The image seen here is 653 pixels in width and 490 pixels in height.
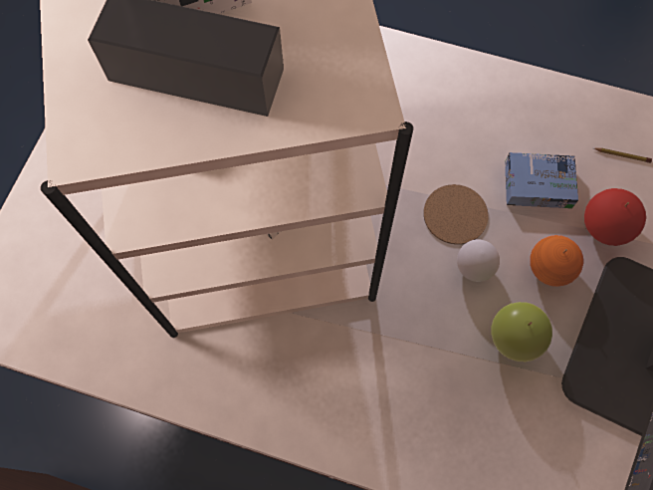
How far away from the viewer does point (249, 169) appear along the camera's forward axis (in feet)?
2.220

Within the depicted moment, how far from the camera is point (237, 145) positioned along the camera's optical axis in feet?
1.715

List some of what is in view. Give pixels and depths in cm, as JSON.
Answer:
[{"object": "block", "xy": [188, 53], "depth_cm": 48.9}, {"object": "coaster", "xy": [455, 214], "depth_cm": 98.6}, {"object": "pencil", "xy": [624, 154], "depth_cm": 101.7}]

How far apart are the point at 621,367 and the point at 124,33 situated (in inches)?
28.90

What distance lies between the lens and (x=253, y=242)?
804 mm

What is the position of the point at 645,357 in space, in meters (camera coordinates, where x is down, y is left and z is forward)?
(0.146, -0.416, 0.906)

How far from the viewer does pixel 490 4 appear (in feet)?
6.190

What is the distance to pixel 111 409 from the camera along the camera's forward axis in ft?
4.921

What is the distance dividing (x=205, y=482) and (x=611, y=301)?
0.916 m

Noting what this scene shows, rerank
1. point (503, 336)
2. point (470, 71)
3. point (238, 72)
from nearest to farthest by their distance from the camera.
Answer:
1. point (238, 72)
2. point (503, 336)
3. point (470, 71)

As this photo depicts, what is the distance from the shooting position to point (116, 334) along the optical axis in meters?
0.929

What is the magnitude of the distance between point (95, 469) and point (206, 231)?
3.301 ft

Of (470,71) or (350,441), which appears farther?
(470,71)

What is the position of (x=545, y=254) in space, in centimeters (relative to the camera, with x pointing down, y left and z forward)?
(1.2, -28.7, 90.7)

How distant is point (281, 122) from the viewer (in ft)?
1.738

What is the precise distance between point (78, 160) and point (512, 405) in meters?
0.627

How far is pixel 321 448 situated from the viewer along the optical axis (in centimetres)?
87.6
